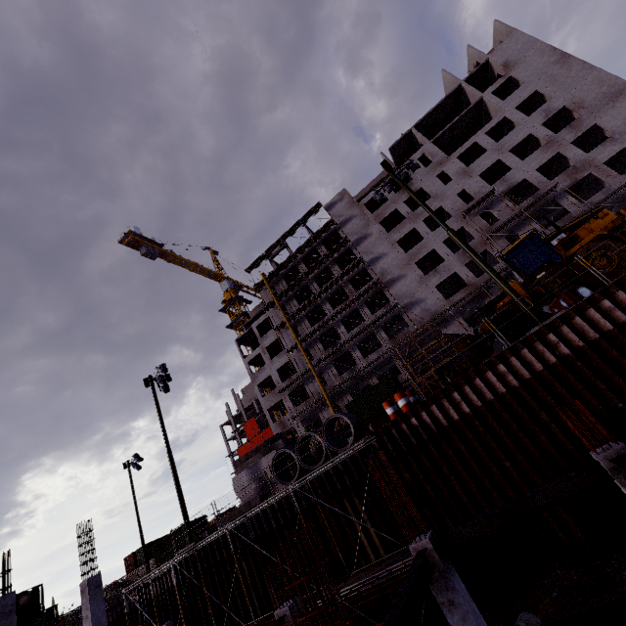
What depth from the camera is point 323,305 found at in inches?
1735

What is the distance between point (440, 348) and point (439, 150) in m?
36.9

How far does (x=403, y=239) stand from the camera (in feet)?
138

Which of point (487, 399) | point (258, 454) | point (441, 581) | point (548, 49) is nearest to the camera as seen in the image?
point (441, 581)

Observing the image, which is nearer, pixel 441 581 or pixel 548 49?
pixel 441 581

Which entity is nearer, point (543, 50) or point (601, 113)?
point (601, 113)

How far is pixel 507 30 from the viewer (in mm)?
40562

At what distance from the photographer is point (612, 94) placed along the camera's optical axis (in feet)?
108

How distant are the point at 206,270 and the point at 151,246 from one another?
13.0 metres

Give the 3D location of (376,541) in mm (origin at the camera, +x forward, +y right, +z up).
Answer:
(12734, 2567, -9292)

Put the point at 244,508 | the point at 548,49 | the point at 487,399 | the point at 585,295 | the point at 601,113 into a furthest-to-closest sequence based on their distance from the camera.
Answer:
the point at 548,49
the point at 601,113
the point at 585,295
the point at 244,508
the point at 487,399

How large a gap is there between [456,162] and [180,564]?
46.9m

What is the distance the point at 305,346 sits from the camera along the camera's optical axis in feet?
144

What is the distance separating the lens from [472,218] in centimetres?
3684

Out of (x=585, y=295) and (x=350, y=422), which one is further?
(x=585, y=295)

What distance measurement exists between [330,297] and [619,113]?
36.8m

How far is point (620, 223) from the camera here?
12992 mm

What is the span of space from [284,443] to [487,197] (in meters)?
34.5

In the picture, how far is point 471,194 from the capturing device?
1478 inches

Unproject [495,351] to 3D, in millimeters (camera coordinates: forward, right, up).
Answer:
(39719, 23149, -4903)

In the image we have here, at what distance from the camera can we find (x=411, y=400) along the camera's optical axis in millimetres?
15180

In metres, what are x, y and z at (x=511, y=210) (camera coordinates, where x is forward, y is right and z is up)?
(35.06, 22.19, 11.45)

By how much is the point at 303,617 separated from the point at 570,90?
51.0m
